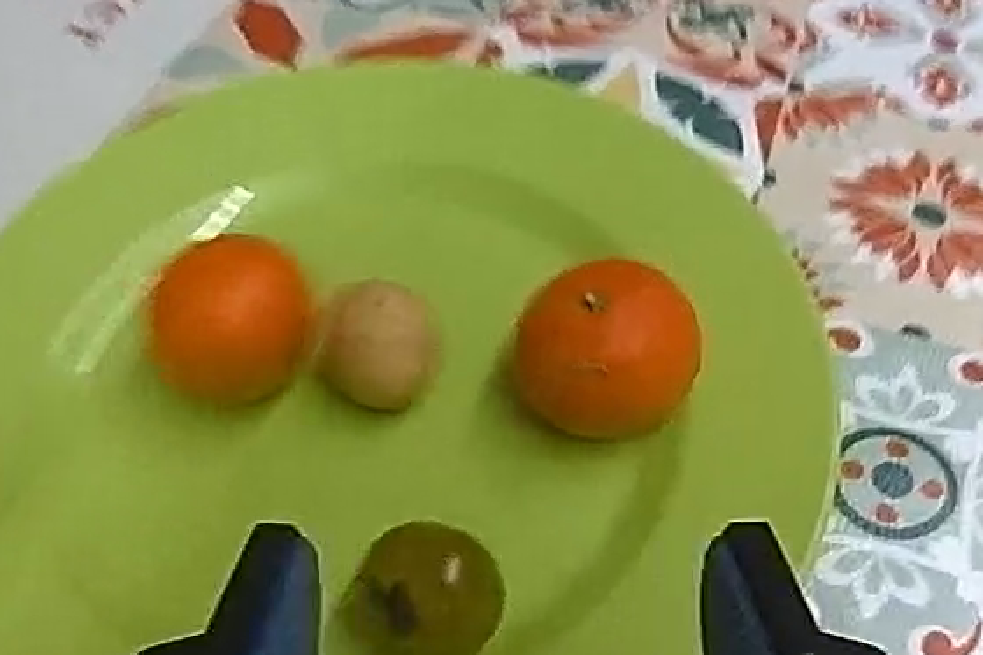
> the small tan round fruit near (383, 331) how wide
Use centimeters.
Around 2.7 centimeters
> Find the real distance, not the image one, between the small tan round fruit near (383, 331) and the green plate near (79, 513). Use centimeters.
Around 8.4 centimeters
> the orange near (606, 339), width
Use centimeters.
Around 4.0 centimeters
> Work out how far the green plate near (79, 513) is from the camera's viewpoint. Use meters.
Around 0.232 meters
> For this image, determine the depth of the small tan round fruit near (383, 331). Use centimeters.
Around 24.2 centimeters
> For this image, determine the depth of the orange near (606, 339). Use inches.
Around 8.9 inches
